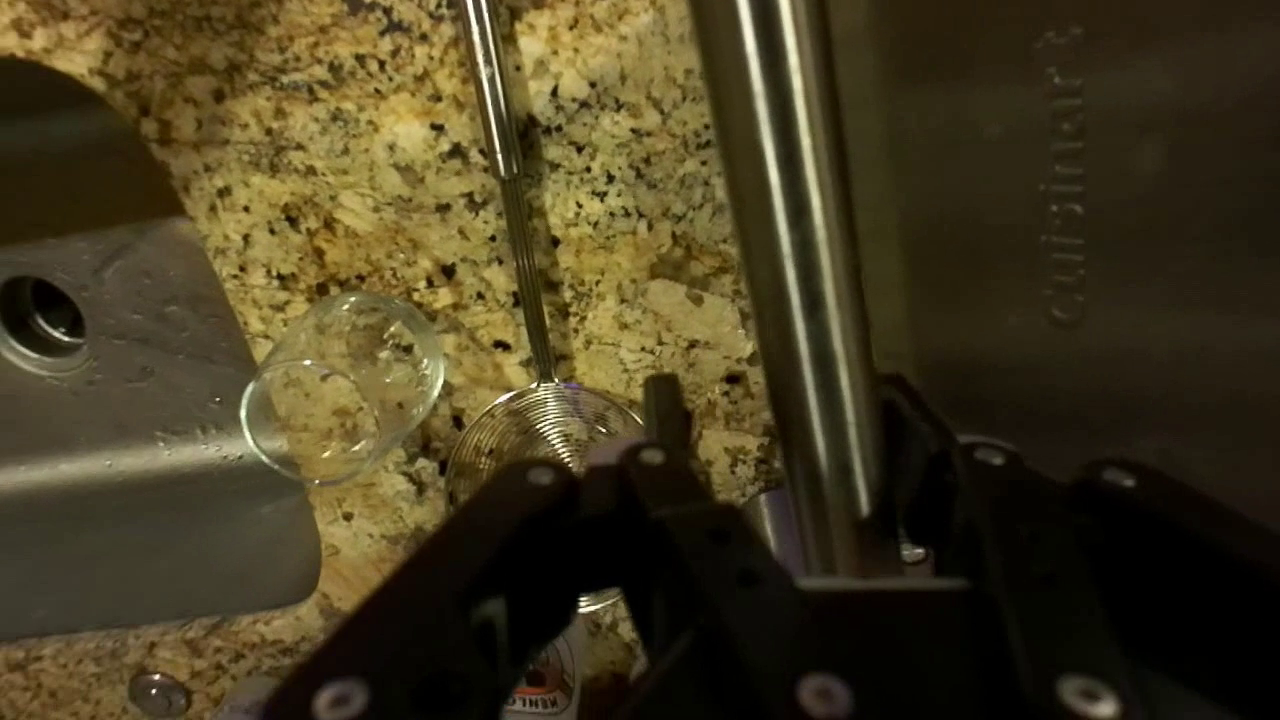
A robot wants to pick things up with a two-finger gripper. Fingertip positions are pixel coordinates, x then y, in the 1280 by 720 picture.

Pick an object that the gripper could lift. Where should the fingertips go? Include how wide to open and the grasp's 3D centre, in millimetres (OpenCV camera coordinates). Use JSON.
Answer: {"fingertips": [[338, 411], [422, 453]], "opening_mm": 58, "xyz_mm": [-168, 45, 469]}

